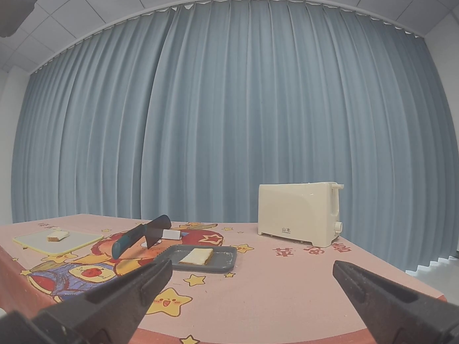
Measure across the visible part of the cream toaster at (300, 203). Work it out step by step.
Real span ~ 15.0 cm
Endpoints: (299, 240), (301, 183)
Apparent span = sqrt((301 - 299)**2 + (240 - 183)**2) = 57 px
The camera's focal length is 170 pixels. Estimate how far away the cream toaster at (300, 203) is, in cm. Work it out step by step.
Distance from the camera = focal length * real span / apparent span = 170 * 15.0 / 57 = 44.7 cm
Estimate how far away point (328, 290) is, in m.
0.212
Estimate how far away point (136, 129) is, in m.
1.196
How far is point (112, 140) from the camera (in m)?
1.225
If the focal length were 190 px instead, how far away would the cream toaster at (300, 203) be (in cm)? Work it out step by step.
Distance from the camera = focal length * real span / apparent span = 190 * 15.0 / 57 = 50.0 cm
